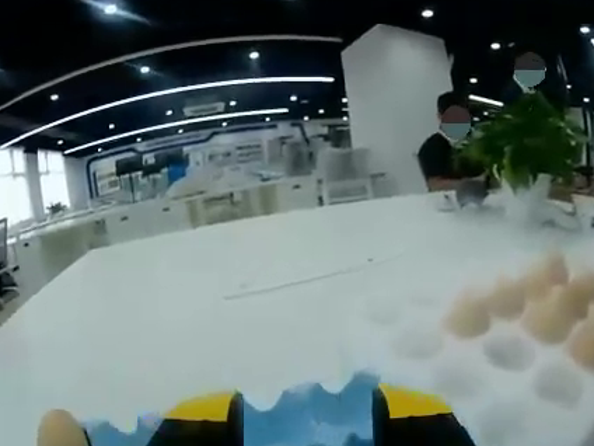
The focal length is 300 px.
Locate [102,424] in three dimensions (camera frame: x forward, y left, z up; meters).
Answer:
(0.124, 0.124, -0.121)

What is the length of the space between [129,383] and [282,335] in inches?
6.34

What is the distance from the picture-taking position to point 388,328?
21.7 cm

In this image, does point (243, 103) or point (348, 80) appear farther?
point (243, 103)

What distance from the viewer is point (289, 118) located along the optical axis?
508.9cm

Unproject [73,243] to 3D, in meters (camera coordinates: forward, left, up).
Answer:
(2.325, 2.204, -0.136)

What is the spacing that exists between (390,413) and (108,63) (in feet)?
14.562

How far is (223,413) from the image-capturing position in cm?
8.0

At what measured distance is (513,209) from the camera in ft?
2.078

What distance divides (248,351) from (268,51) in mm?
4548

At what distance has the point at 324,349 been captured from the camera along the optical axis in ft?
0.827

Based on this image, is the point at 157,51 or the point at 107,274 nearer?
the point at 107,274

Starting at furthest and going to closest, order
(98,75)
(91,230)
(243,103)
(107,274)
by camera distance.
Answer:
(243,103)
(98,75)
(91,230)
(107,274)

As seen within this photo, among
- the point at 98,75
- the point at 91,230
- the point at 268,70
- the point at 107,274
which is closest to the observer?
the point at 107,274

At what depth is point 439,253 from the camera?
46.3 centimetres

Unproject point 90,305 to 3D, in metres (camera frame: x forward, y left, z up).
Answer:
(0.401, 0.352, -0.128)

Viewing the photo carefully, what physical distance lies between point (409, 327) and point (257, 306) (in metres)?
0.199

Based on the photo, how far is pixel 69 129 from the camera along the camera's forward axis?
434.1cm

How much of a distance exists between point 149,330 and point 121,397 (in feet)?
0.411

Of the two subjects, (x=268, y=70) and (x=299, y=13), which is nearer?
(x=299, y=13)

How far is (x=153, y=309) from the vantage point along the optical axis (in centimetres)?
37.0

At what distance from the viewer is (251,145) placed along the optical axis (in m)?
5.087

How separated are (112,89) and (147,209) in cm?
302.9
